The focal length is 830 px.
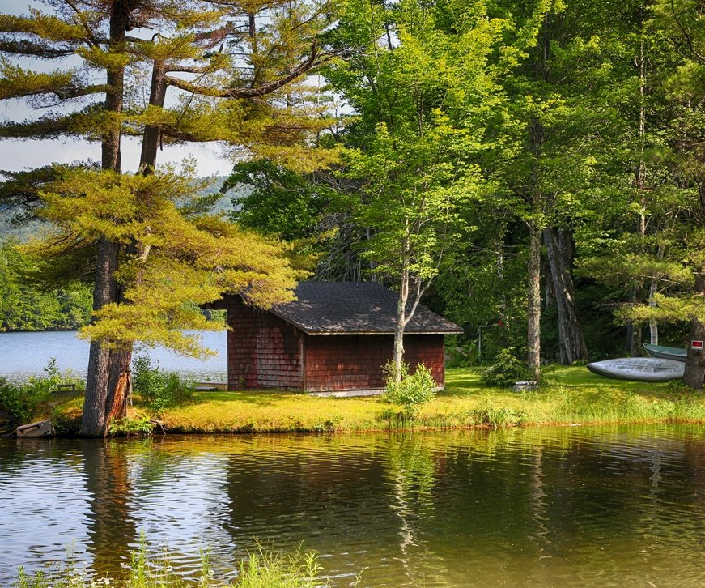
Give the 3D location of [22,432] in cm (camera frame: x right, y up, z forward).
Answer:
(-1039, -434, 2600)

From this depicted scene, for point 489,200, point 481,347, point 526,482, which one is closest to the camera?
point 526,482

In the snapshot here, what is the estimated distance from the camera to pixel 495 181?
113 feet

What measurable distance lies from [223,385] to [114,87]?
14373 mm

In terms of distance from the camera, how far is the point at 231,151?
28.6 m

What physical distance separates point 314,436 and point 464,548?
13.0 meters

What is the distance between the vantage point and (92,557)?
42.5ft

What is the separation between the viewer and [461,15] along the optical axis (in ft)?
109

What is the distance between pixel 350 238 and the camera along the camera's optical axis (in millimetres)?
47005

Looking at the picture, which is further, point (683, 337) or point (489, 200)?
point (683, 337)

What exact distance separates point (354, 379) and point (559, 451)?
11.4 m

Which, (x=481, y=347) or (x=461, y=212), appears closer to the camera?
(x=461, y=212)

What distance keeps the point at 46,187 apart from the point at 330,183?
20.4 m

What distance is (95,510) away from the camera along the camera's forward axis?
1613 cm

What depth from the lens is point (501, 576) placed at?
12263mm

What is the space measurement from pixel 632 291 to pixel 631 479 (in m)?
24.4

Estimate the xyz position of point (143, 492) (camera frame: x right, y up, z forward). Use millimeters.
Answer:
(-4502, -4267, 17842)

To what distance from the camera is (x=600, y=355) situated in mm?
46761

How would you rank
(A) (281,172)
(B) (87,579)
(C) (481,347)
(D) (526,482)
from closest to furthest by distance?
(B) (87,579)
(D) (526,482)
(A) (281,172)
(C) (481,347)

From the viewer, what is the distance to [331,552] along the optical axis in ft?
44.2

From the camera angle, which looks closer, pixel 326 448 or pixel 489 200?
pixel 326 448

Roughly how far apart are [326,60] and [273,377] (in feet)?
41.5

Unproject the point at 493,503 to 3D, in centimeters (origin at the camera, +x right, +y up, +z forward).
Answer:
(290, -431, 1715)
